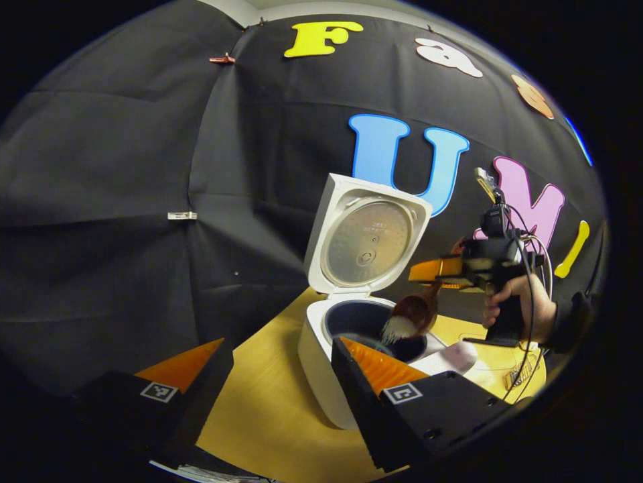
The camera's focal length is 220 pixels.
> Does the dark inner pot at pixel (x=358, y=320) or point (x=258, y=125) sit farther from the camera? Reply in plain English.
Point (x=258, y=125) lies farther out.
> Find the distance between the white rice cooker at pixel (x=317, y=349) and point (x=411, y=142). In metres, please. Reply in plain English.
Close to 0.576 metres.
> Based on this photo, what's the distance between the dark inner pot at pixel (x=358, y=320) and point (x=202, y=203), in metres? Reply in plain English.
About 0.592 metres apart.
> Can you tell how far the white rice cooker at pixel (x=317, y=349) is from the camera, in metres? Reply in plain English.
0.292 metres.
